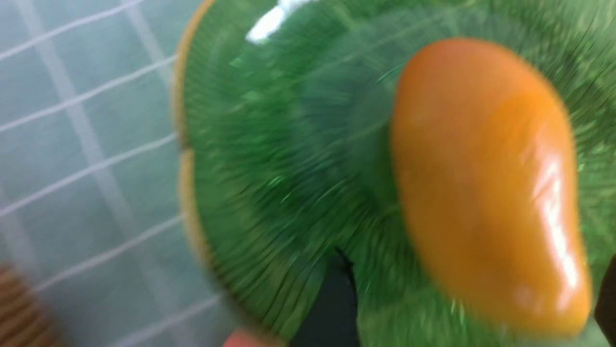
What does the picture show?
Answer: An orange, mango-like fruit rests on a glossy green plate with a brownish rim, beside a grey-green cloth with pale lines.
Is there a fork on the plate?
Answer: No, there isn't.
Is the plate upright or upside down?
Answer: The plate is sitting upright.
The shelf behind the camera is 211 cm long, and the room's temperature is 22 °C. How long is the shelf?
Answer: The shelf is 211 cm long.
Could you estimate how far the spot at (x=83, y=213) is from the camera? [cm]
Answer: About 20.5 centimeters.
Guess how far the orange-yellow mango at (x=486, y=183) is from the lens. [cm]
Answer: About 14.6 centimeters.
